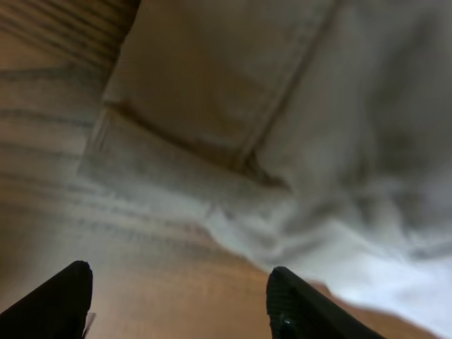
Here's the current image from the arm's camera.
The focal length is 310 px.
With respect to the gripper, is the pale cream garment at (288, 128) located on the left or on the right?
Right
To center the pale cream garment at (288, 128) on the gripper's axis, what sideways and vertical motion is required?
3.6 cm to the right, 4.1 cm up
